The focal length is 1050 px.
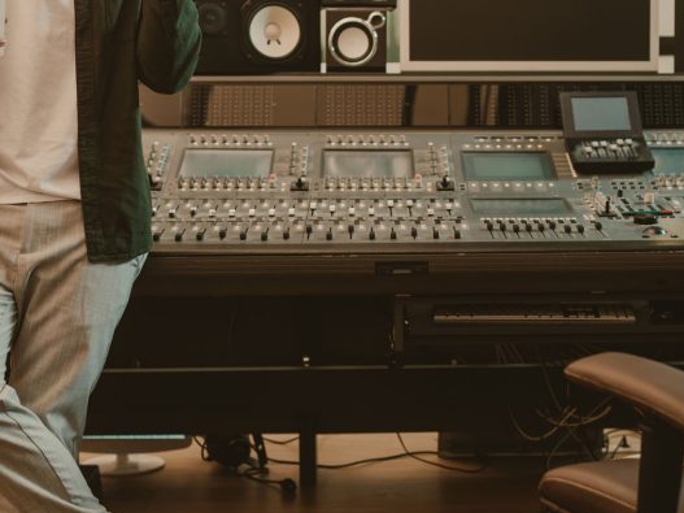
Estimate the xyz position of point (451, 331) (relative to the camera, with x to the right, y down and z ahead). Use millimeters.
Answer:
(224, 155, 2152)

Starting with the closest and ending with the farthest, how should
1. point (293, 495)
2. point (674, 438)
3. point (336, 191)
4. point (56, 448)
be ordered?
1. point (674, 438)
2. point (56, 448)
3. point (336, 191)
4. point (293, 495)

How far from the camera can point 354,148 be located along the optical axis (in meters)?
2.50

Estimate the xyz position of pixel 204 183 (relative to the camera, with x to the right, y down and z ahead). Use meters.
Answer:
(-0.31, -0.16, 2.39)

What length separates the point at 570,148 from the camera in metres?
2.48

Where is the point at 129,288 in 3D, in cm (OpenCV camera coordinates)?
(-39, 6, 199)

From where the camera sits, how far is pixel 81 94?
187 cm

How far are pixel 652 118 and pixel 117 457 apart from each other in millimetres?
1769

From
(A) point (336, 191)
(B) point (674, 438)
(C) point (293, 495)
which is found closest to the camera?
(B) point (674, 438)

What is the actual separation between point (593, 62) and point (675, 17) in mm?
270

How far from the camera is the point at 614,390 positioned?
1.13 m

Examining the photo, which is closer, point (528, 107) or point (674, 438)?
point (674, 438)

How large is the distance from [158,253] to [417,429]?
0.94 m

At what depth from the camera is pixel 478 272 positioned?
2.09 metres

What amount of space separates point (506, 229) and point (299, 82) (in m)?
0.74

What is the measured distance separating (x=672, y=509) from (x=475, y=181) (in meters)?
1.32

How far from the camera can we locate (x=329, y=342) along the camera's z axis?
107 inches

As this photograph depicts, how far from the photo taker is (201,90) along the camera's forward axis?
261cm

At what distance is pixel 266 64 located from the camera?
266 cm

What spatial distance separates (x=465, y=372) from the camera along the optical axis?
2.67 metres

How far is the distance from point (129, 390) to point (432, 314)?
91cm

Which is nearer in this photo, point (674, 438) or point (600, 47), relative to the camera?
point (674, 438)

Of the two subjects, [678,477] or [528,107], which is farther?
[528,107]
